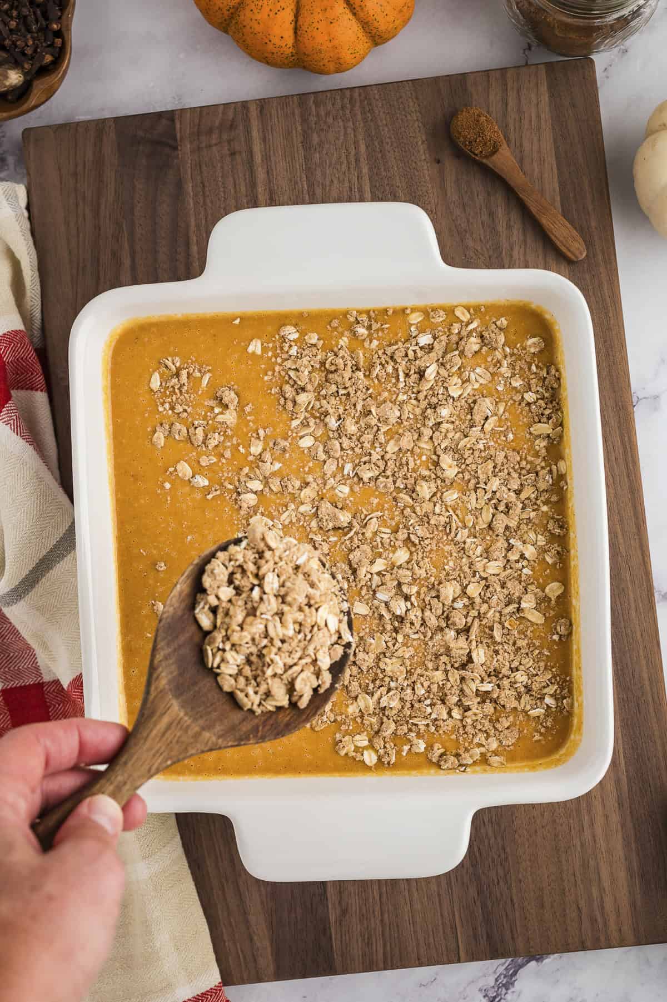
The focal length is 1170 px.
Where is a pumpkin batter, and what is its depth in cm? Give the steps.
Pixel: (217, 511)
Edges: (109, 347), (574, 739)
Size in pixels = sqrt((574 - 109)^2 + (739 - 347)^2) = 608 px
Real size ≈ 30.0 cm
Depth = focal length * real size / size in pixels = 1170 * 30.0 / 608 = 57.7 cm
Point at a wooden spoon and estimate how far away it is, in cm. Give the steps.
Pixel: (183, 707)
Edges: (42, 844), (348, 613)
Size in pixels = sqrt((348 - 42)^2 + (844 - 613)^2) = 383 px
Real size ≈ 16.4 cm
Depth = focal length * real size / size in pixels = 1170 * 16.4 / 383 = 50.1 cm
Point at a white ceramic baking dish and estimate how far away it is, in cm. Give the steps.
Pixel: (310, 283)
Edges: (305, 207), (386, 874)
Size in pixels = sqrt((386 - 305)^2 + (874 - 207)^2) = 672 px
Real size ≈ 31.8 cm
Depth = focal length * real size / size in pixels = 1170 * 31.8 / 672 = 55.4 cm
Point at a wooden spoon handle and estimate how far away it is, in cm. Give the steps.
Pixel: (124, 769)
Edges: (36, 834), (184, 728)
Size in pixels = sqrt((184 - 36)^2 + (834 - 728)^2) = 182 px
Real size ≈ 7.5 cm
Depth = focal length * real size / size in pixels = 1170 * 7.5 / 182 = 48.2 cm
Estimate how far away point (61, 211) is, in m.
0.601
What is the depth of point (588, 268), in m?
0.594
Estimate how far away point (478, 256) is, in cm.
59.1
